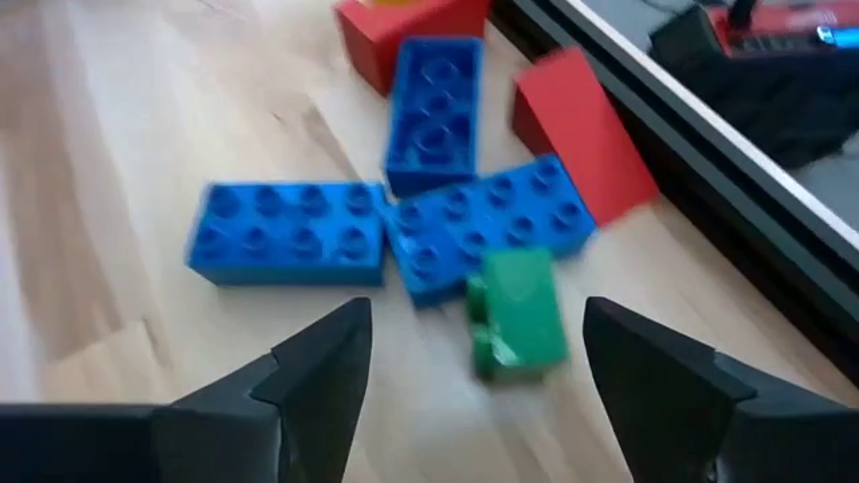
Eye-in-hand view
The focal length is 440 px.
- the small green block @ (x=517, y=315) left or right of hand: Right
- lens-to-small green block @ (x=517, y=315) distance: 11.7 cm
